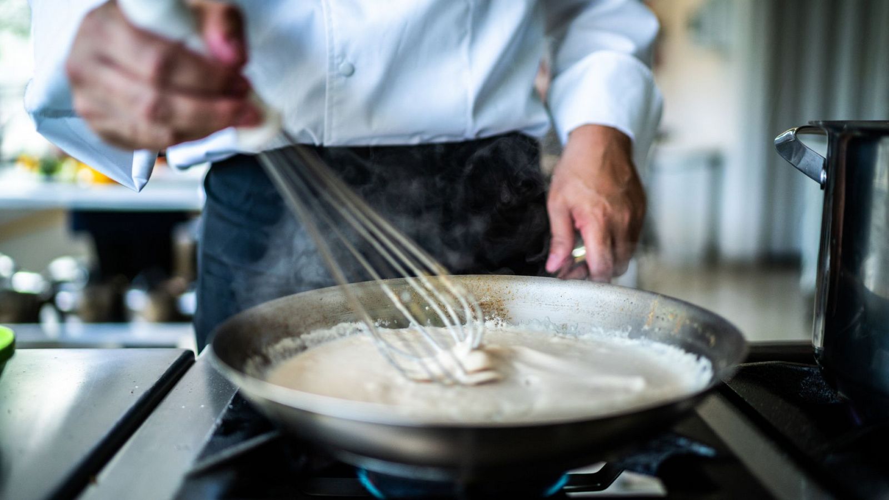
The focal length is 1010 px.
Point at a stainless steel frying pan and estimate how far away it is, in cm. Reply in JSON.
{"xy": [473, 440], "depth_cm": 54.1}
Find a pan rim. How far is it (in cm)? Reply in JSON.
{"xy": [394, 417], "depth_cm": 53.4}
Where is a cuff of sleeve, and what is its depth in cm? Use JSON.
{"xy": [608, 98], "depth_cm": 101.2}
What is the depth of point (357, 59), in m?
0.92
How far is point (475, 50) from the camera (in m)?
0.97
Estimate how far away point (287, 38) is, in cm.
92.0
